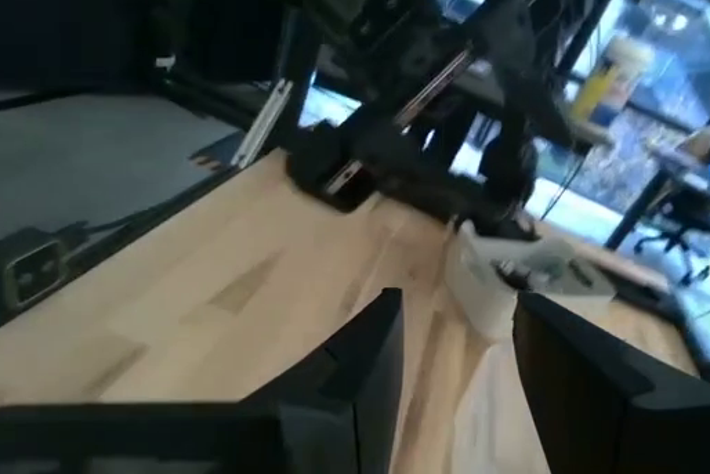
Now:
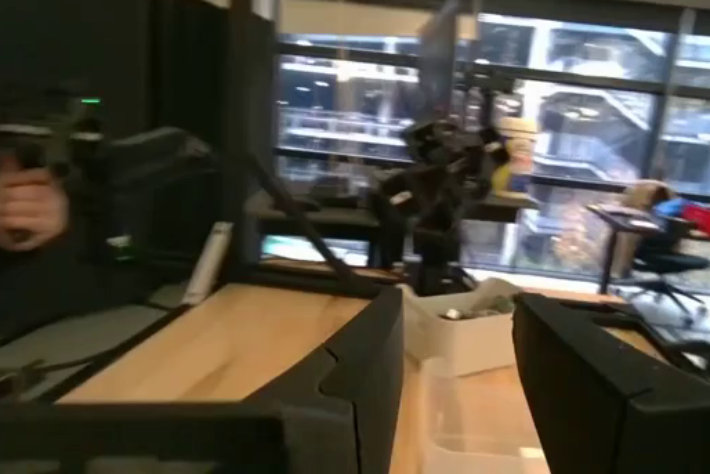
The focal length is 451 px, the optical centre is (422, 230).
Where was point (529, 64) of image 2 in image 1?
out of view
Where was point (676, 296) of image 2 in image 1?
[687, 252]
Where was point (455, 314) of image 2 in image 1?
[508, 266]
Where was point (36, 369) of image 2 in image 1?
[80, 230]
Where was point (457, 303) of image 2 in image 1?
[513, 253]
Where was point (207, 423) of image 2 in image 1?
on the gripper
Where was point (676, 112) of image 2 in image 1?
out of view
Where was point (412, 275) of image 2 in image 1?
[471, 201]
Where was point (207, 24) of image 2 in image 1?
out of view
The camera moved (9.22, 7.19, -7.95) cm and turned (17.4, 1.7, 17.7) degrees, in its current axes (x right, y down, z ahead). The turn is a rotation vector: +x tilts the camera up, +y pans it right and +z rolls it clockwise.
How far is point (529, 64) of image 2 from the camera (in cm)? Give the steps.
Same point in image 1: out of view, so can't triangulate
Estimated depth ≈ 362.7 cm
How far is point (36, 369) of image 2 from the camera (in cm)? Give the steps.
Same point in image 1: (80, 230)
Lens distortion: small
With the camera's turn undone = (80, 230) rotated by (-17.4, -1.7, -17.7) degrees = (68, 493)
Disparity in y = 493 - 369 = 124 px
Pixels from centre = 493 - 230 = 263 px
Depth = (focal length × move down - pixels from centre × move ahead) / disparity = (451 × 7.19 - 263 × (-7.95)) / 124 = (3242.69 - (-2090.85)) / 124 = 5333.54 / 124 = 43.0 cm
